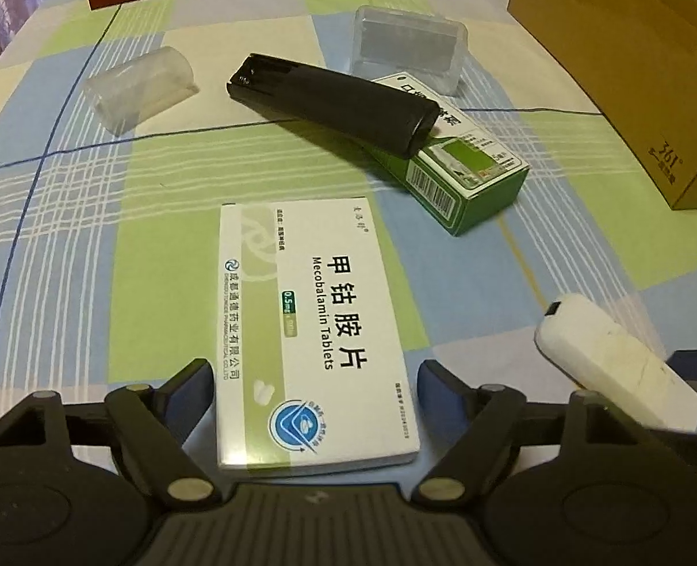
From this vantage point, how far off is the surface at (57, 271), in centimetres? 19.1
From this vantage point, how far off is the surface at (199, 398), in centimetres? 12.7
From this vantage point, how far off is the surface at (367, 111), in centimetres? 22.1
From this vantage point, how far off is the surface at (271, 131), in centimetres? 26.2
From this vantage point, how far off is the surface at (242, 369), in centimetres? 14.4
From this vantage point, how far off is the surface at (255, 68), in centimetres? 26.6
